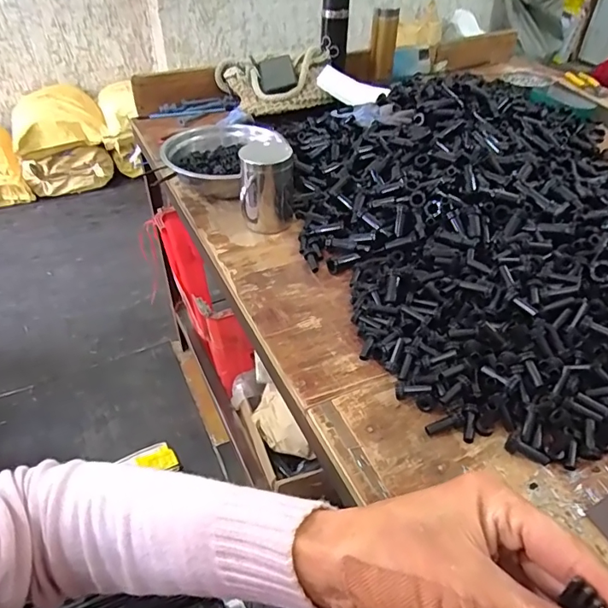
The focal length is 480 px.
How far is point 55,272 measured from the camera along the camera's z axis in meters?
1.748

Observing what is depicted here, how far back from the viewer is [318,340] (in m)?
0.580

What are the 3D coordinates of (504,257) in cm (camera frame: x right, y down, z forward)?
(24.1, -5.6, 59.0)

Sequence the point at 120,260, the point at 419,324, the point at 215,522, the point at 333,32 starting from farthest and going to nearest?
the point at 120,260, the point at 333,32, the point at 419,324, the point at 215,522

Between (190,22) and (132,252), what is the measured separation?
1280 mm

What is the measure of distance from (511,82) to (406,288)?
93.3 centimetres

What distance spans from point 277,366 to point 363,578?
13.69 inches

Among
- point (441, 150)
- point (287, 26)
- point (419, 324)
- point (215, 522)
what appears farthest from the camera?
point (287, 26)

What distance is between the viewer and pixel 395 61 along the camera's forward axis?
1.230m

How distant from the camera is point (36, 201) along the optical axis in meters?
2.078

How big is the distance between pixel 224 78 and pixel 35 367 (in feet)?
3.413

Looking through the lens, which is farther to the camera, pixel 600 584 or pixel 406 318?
pixel 406 318

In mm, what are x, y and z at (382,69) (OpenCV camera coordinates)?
(196, -584, 1206)

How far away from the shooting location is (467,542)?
0.210m

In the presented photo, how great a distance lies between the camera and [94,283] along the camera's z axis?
67.23 inches

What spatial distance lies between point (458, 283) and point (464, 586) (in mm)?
427

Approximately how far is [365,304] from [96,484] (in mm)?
382

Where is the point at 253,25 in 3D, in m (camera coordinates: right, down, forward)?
(-0.261, -1.424, 2.448)

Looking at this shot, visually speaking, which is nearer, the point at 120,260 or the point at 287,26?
the point at 120,260

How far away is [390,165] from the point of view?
840 millimetres

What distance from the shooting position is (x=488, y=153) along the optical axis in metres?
0.772

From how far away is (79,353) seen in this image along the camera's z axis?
151.4 centimetres

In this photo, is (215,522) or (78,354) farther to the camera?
(78,354)
